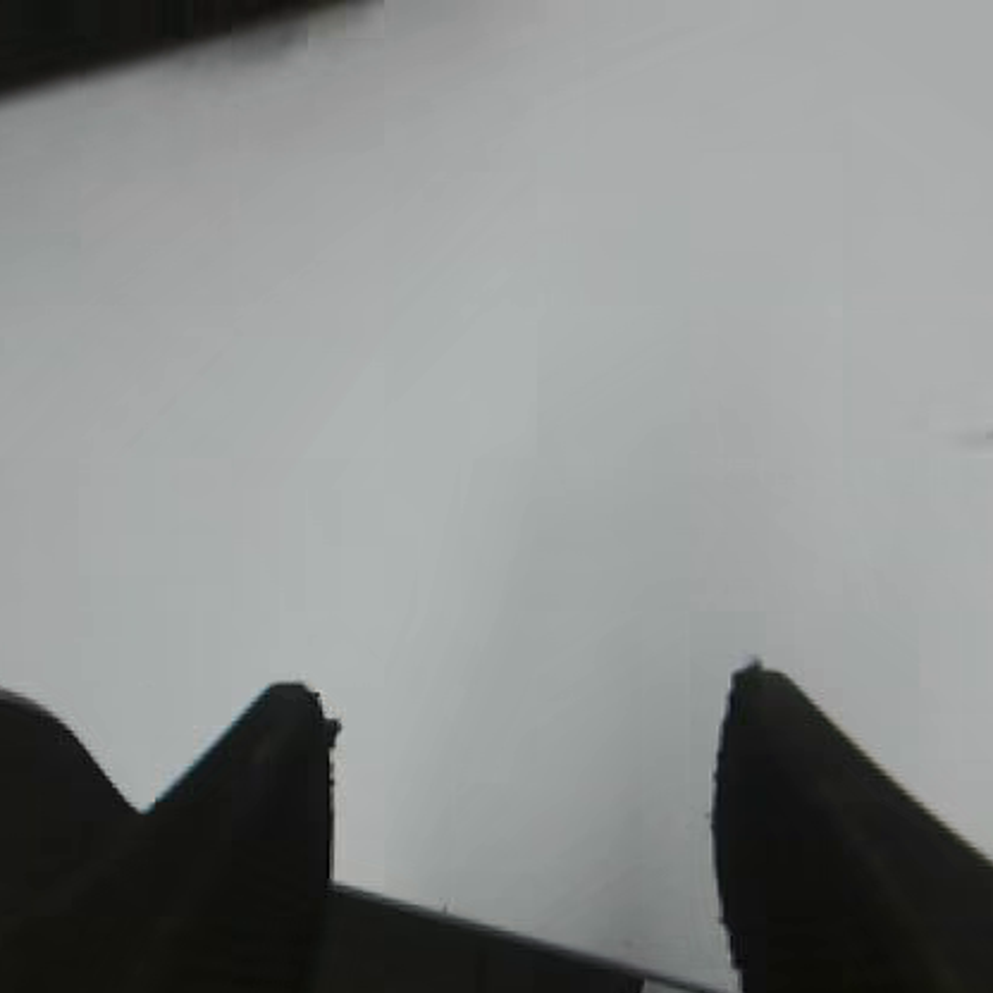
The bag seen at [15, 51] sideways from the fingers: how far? Left: 15.2 cm.
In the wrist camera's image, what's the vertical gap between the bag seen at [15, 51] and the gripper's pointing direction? Up: 5.7 cm.
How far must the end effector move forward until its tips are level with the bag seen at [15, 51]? 29.4 cm.
